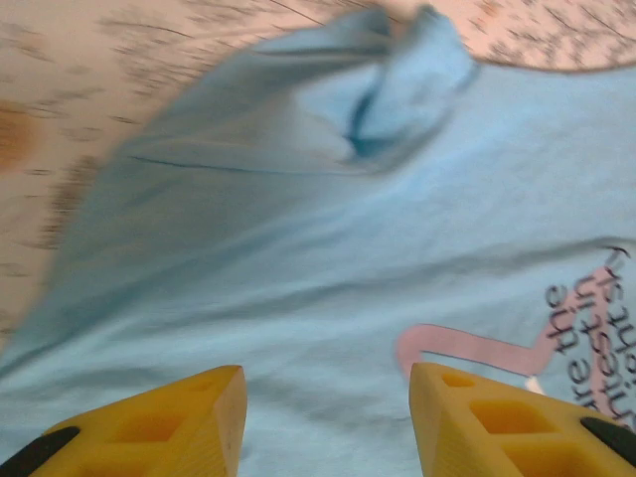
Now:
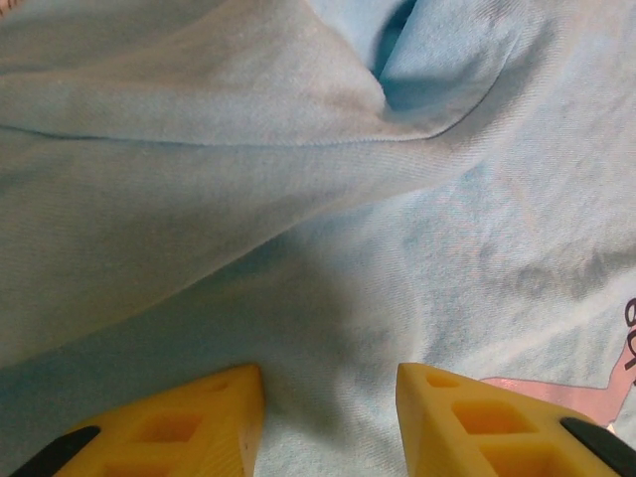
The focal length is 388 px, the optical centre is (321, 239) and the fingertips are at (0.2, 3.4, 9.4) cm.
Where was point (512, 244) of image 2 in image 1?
[448, 240]
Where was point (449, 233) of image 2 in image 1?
[398, 231]
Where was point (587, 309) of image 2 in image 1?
[511, 288]
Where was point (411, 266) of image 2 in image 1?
[371, 251]
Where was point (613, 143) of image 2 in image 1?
[538, 176]
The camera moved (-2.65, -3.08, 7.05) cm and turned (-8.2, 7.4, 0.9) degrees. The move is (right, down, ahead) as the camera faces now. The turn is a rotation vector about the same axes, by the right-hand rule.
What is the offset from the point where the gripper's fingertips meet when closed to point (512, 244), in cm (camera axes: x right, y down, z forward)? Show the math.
Match in image 1: (448, 240)
Lens distortion: small
Without the rotation = (448, 240) rotated by (8.2, -7.4, -0.9) degrees = (395, 183)
Disparity in x = 395 - 512 = -117 px
Pixels from centre = 395 - 321 = 74 px
Depth = (focal length × move right - pixels from centre × move ahead) / disparity = (388 × (-2.65) - 74 × 7.05) / (-117) = (-1028.2 - 521.7) / (-117) = -1549.9 / (-117) = 13.2 cm
Right of the camera = (x - centre x) × depth / focal length = (512 - 321) × 13.2 / 388 = 6.5 cm
Down from the camera = (y - centre y) × depth / focal length = (244 - 239) × 13.2 / 388 = 0.2 cm
From the fingertips = (right, down, depth) - fingertips = (6.5, 0.2, 13.2) - (0.2, 3.4, 9.4) = (6.3, -3.2, 3.8) cm
Between the fingers? no
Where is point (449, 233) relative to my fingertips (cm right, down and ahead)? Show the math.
Match in image 1: (398, 231)
Lens distortion: small
Without the rotation = (398, 231) rotated by (8.2, -7.4, -0.9) degrees = (347, 175)
Disparity in x = 347 - 449 = -102 px
Pixels from centre = 347 - 321 = 26 px
Depth = (focal length × move right - pixels from centre × move ahead) / disparity = (388 × (-2.65) - 26 × 7.05) / (-102) = (-1028.2 - 183.3) / (-102) = -1211.5 / (-102) = 11.9 cm
Right of the camera = (x - centre x) × depth / focal length = (449 - 321) × 11.9 / 388 = 3.9 cm
Down from the camera = (y - centre y) × depth / focal length = (233 - 239) × 11.9 / 388 = -0.2 cm
From the fingertips = (right, down, depth) - fingertips = (3.9, -0.2, 11.9) - (0.2, 3.4, 9.4) = (3.7, -3.6, 2.5) cm
Between the fingers? no
